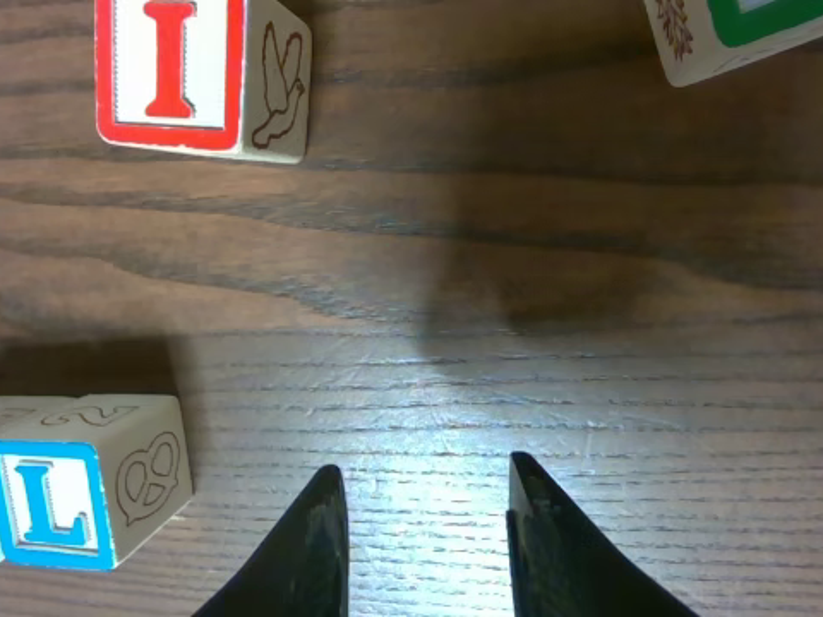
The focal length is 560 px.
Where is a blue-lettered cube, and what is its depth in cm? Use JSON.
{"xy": [86, 463], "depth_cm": 11.7}
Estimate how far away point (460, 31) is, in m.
0.116
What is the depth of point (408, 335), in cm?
12.9
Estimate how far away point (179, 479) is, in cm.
14.4
